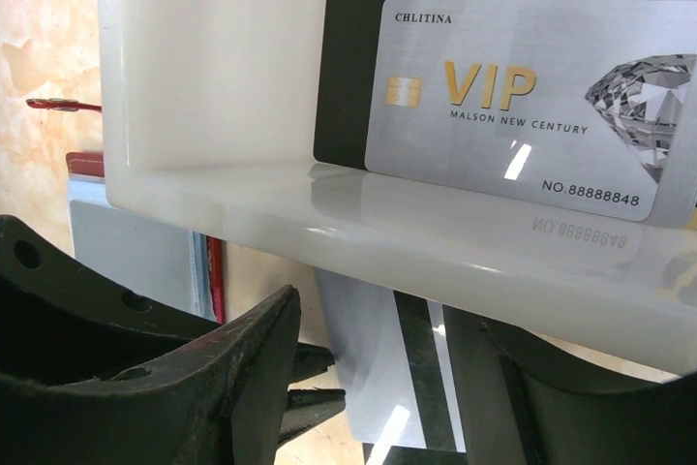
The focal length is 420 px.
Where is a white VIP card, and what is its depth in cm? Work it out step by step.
Position in the image: (530, 96)
Endpoints: (370, 106), (681, 111)
Apparent size = √((681 − 370)² + (111 − 106)²) = 311 px
True size ≈ 9.3 cm
Depth = focal length × true size ÷ apparent size = 420 × 9.3 ÷ 311 = 12.6 cm
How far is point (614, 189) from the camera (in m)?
0.122
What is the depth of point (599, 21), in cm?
11.6
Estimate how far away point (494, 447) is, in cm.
8.8
